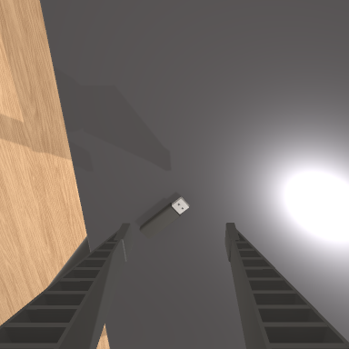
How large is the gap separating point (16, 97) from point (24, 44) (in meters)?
0.248

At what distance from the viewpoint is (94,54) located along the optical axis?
16.7 centimetres

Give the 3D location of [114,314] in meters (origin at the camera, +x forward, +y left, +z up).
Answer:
(0.261, 0.072, -0.170)

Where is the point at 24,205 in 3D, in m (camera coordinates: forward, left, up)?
(1.309, 0.871, -0.183)

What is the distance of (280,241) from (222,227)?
0.207ft

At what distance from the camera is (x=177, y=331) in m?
0.265

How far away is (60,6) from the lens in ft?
0.519

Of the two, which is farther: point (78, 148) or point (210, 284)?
point (210, 284)

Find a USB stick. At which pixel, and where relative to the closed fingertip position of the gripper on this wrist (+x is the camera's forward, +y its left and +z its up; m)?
[164,218], offset (0.057, 0.012, -0.002)

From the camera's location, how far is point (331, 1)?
0.141 meters

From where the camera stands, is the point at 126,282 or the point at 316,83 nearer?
the point at 316,83

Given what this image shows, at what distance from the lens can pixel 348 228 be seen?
199 millimetres

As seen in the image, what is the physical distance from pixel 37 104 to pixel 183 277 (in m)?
1.196

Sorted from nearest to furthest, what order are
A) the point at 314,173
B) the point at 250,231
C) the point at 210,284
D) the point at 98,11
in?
the point at 98,11 < the point at 314,173 < the point at 250,231 < the point at 210,284

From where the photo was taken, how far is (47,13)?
16.0 cm

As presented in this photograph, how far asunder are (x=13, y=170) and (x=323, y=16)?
4.826 feet

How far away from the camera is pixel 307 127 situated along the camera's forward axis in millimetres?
171

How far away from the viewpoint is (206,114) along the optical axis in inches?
6.87
